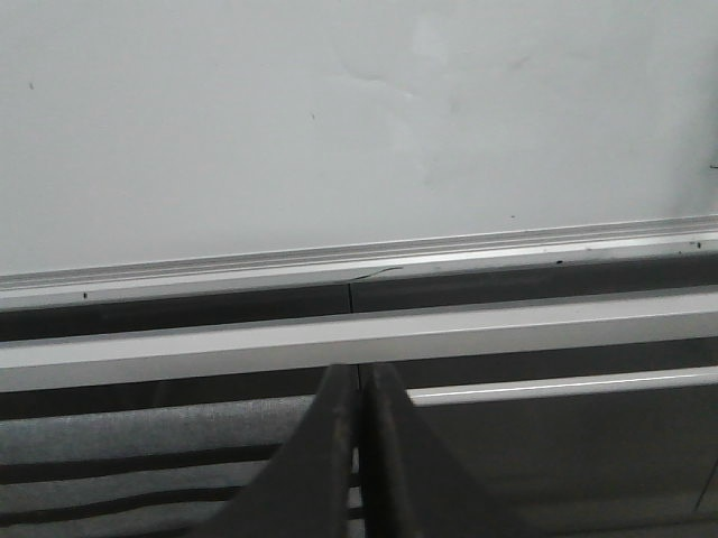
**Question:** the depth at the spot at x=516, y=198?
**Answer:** 0.231 m

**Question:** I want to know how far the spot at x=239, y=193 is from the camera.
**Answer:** 0.223 m

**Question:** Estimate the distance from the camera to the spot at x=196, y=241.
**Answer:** 0.234 m

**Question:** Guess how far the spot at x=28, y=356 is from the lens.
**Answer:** 0.263 m

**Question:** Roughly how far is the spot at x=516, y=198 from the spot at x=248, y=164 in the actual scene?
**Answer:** 0.110 m

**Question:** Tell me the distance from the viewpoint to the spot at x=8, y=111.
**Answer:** 0.201 m

